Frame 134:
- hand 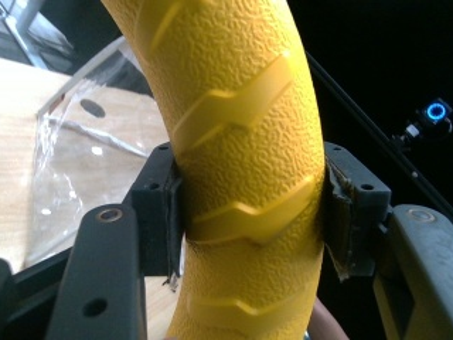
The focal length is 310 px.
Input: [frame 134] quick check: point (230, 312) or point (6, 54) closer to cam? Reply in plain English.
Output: It looks like point (230, 312) is nearer.
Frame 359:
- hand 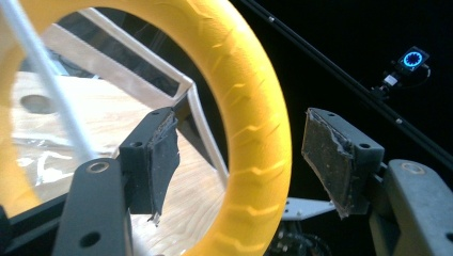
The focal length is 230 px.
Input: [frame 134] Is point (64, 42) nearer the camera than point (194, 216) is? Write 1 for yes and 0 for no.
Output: 0
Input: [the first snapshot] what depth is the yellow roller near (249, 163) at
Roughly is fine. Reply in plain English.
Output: Somewhere near 3 inches.
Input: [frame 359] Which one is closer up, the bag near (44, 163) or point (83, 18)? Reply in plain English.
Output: That's point (83, 18).
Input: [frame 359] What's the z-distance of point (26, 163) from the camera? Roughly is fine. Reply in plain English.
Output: 11 inches, roughly.
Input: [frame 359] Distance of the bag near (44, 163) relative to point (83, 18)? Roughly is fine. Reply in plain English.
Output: About 7 inches.
